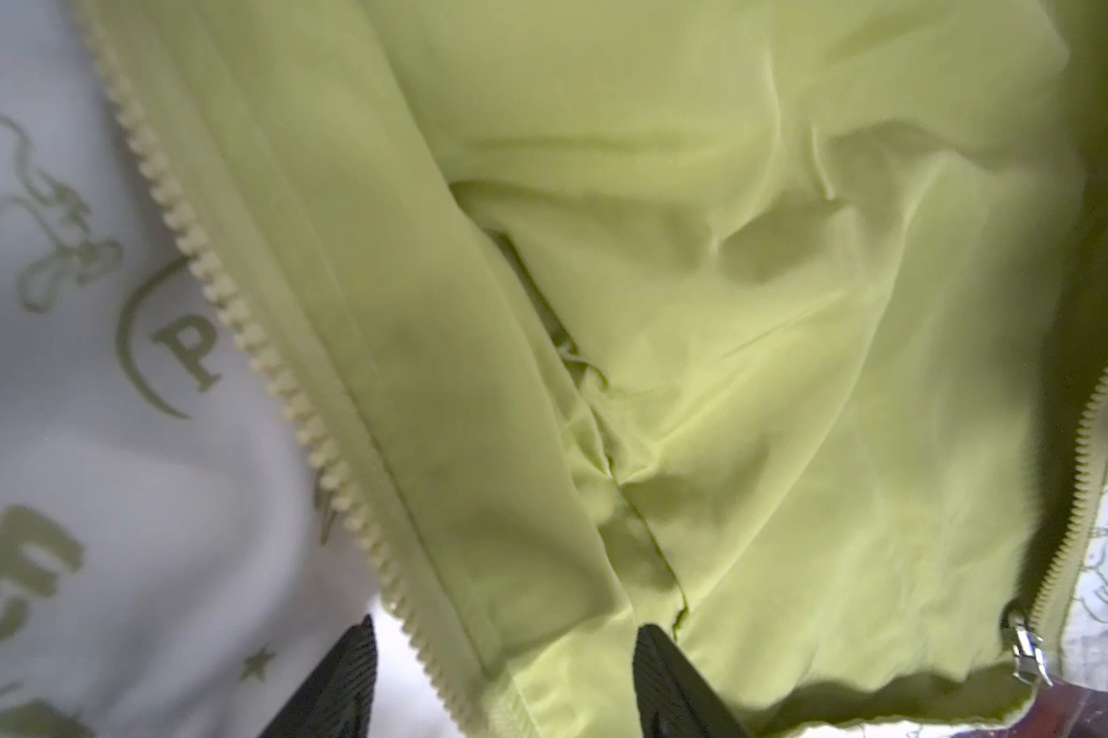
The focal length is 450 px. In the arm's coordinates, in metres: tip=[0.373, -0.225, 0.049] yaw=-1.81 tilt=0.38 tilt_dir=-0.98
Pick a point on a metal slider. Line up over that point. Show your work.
Metal slider: at (1027, 647)
Where the gripper would land: (501, 653)
Gap right in the image ≈ 0.252 m
Gap up in the image ≈ -0.074 m
Image right, in the arm's axes = (cos(yaw), sin(yaw)) = (cos(-1.81), sin(-1.81)) = (-0.237, -0.972)
Image up, in the arm's axes = (-sin(yaw), cos(yaw)) = (0.972, -0.237)
Move = gap right × image right + gap up × image up = 0.252 × (-0.237, -0.972) + (-0.074) × (0.972, -0.237) = (-0.132, -0.227) m
New position = tip + move = (0.373, -0.225) + (-0.132, -0.227) = (0.241, -0.452) m
Length of the move = √((-0.132)² + (-0.227)²) = 0.263 m
Already lined up (within 0.02 m)? 0.263 ≥ 0.02, so no
